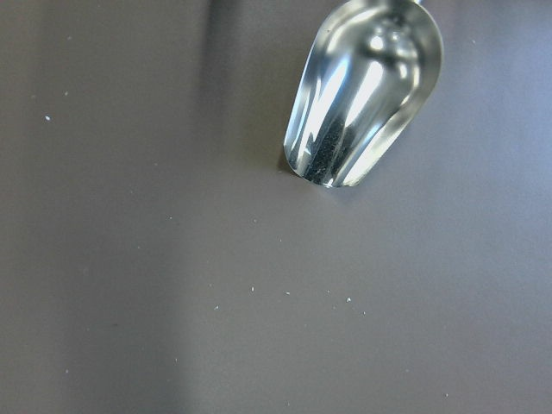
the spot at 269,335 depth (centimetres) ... 32.7
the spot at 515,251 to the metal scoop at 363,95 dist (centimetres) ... 19.5
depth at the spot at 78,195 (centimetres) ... 30.9
